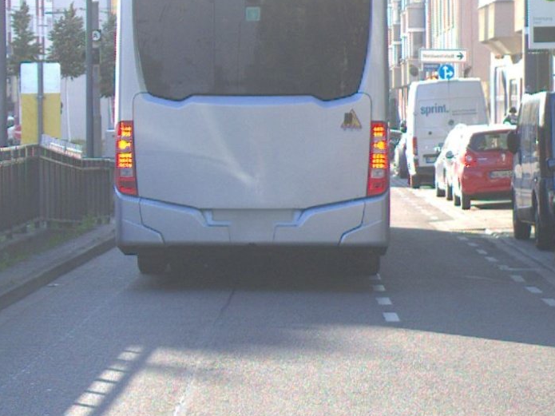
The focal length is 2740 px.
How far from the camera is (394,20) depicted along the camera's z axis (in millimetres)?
24289

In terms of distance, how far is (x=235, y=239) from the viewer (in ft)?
80.4

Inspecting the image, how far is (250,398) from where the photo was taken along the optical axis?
1535cm

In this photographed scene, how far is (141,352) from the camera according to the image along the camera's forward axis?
18245mm

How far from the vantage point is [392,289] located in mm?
25752

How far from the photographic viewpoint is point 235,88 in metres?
24.5

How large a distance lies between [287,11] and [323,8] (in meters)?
0.33

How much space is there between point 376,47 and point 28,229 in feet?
15.9

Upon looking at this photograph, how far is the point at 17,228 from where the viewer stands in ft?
87.3

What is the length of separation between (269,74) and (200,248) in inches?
66.3

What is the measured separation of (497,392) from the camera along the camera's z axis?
51.8 ft

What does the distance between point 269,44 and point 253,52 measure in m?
0.16

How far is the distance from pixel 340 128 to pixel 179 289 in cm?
217

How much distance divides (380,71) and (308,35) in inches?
28.2

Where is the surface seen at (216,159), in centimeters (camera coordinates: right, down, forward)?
(-54, -44, 2449)

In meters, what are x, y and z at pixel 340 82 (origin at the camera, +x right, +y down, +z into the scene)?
(0.57, -1.11, 24.47)

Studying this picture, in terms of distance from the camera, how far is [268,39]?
80.2ft

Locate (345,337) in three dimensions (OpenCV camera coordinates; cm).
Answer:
(49, 94, 1992)
